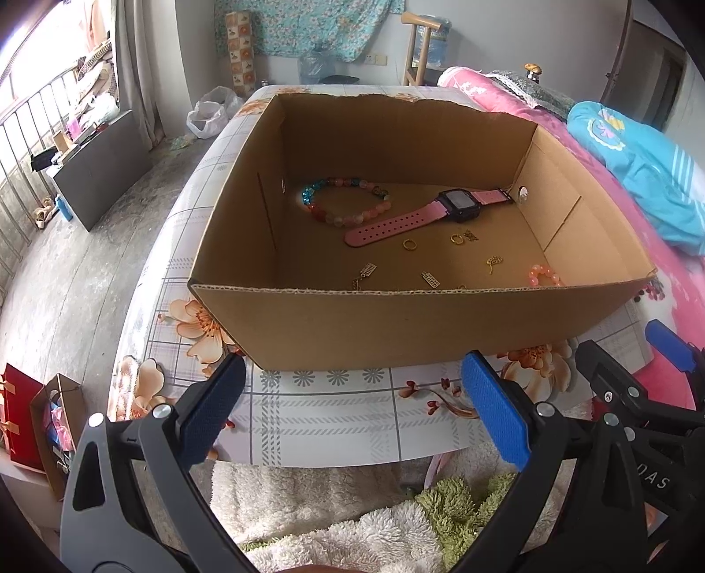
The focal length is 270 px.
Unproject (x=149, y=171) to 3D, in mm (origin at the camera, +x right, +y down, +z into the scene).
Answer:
(-1180, -626, 1130)

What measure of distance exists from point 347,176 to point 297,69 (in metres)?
2.01

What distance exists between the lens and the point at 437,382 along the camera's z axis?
18.4 centimetres

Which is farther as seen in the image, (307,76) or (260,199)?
(307,76)

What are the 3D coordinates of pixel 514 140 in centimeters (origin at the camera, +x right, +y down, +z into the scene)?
(19.3, -16.8, 25.1)

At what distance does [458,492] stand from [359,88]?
780mm

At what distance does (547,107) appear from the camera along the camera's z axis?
0.57 metres

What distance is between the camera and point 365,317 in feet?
0.35

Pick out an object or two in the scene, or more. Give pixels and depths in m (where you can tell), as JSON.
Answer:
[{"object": "window", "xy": [27, 71]}, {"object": "floral-patterned table", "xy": [335, 410], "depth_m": 0.170}]

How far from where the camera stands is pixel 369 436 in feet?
0.53

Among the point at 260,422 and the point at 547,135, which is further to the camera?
the point at 547,135

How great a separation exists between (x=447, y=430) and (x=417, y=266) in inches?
5.63

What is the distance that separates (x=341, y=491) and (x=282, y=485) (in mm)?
49

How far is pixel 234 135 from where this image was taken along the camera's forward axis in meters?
0.38

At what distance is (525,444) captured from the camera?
0.05 meters

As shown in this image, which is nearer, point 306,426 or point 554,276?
point 306,426

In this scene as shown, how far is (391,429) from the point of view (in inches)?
6.44

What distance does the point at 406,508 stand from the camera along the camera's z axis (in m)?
0.15
